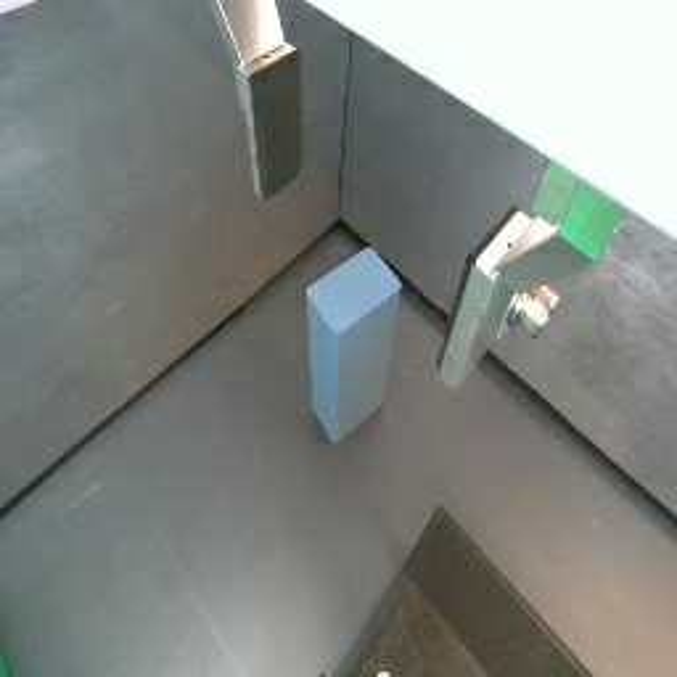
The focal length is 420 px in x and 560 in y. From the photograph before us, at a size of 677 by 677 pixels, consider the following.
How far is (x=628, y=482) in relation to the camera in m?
0.295

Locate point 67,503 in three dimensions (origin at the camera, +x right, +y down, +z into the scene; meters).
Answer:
(-0.184, 0.085, 0.286)

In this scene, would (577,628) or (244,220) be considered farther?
(244,220)

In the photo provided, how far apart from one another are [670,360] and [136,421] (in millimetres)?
382

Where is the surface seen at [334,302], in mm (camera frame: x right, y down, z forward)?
(2, -17, 239)

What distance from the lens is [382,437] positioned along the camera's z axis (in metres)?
0.312

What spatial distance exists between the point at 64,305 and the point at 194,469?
0.127 meters

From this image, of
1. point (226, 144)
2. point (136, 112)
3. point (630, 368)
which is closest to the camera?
point (630, 368)

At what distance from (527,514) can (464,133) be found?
23.4 cm

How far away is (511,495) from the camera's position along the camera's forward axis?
0.954ft

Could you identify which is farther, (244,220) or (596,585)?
(244,220)

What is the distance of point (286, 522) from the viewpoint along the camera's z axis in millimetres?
281

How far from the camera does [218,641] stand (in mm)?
248

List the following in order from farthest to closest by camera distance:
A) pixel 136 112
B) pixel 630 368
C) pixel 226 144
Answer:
pixel 226 144
pixel 136 112
pixel 630 368

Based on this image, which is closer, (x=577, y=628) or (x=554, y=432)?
(x=577, y=628)

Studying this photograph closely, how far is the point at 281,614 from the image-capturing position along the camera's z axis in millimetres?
255

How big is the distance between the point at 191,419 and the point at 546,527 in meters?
0.261

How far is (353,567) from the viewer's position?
26.8 cm

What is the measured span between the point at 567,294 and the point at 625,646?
17.5 cm

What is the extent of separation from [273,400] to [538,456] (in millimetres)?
201

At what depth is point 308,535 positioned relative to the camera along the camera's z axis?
27.7 centimetres

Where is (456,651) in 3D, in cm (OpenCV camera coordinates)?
(7.4, 13.6, 24.0)

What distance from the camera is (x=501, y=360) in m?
0.343
